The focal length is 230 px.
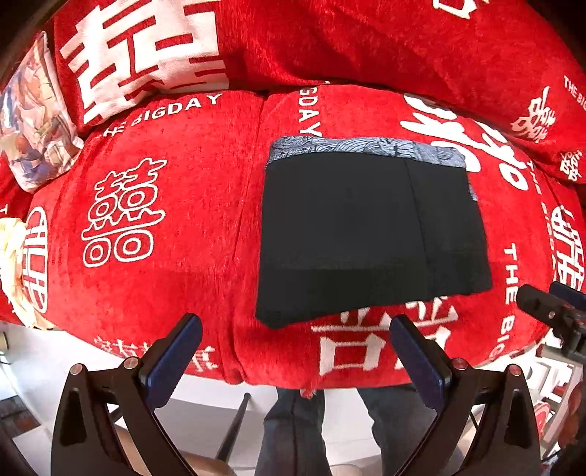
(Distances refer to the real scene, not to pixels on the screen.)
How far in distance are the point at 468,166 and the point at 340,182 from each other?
29.3cm

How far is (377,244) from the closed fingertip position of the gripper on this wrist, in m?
0.119

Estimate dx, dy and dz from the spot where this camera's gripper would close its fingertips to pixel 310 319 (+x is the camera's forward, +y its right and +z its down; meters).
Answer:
(0.091, 0.016, 0.036)

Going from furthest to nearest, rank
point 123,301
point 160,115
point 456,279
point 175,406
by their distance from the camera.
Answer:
point 175,406 → point 160,115 → point 123,301 → point 456,279

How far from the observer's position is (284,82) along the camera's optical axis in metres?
0.329

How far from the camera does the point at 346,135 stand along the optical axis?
0.314 m

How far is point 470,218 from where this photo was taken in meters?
0.214

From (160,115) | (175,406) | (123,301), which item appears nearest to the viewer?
(123,301)

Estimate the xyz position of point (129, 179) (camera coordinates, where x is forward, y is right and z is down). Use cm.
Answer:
(29.2, -27.9, -11.8)

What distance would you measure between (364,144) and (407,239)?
0.118 metres

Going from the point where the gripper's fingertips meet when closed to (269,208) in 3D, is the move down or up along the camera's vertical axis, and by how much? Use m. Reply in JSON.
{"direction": "up", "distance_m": 0.077}

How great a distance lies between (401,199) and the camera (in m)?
0.217

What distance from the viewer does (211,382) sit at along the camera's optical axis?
2.315ft

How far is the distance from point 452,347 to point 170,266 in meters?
0.437

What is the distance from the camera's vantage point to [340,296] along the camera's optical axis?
0.683ft

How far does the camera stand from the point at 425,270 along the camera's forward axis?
0.203 metres

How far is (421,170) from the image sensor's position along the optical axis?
225 mm

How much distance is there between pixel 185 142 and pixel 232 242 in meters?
0.195

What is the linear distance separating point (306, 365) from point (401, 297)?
0.154 meters

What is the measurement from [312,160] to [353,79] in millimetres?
262

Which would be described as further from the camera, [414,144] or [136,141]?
[136,141]

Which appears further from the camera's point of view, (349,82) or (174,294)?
(349,82)

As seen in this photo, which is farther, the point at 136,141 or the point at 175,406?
the point at 175,406

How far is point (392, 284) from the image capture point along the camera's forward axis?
0.670 ft

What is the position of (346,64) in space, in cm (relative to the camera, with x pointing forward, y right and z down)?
(28.9, 8.9, -32.2)

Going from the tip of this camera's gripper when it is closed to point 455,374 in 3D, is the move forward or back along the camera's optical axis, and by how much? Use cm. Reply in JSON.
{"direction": "back", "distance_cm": 7.1}

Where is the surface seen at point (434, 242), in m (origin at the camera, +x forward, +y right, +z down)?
(0.207, 0.148, -0.008)
